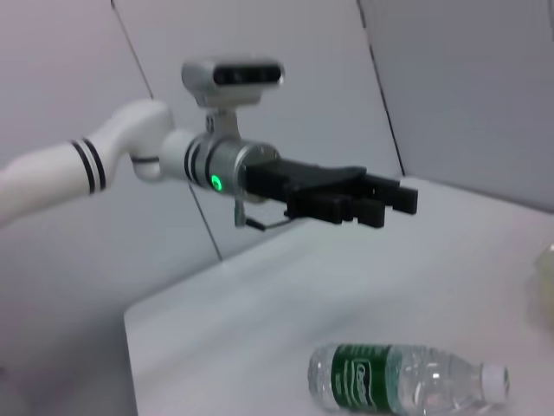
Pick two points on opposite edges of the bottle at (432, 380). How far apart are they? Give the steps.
True span ≈ 17.6 cm
Endpoints: (307, 378), (508, 382)
Span in pixels = √((508 - 307)² + (382 - 378)²) = 201 px
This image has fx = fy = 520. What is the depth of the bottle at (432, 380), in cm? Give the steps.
Depth = focal length × true span / span in pixels = 520 × 17.6 / 201 = 45.5 cm
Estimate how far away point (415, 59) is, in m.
0.866
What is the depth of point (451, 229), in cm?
79.0
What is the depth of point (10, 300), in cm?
84.4
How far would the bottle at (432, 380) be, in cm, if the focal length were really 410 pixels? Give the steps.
Depth = focal length × true span / span in pixels = 410 × 17.6 / 201 = 35.9 cm
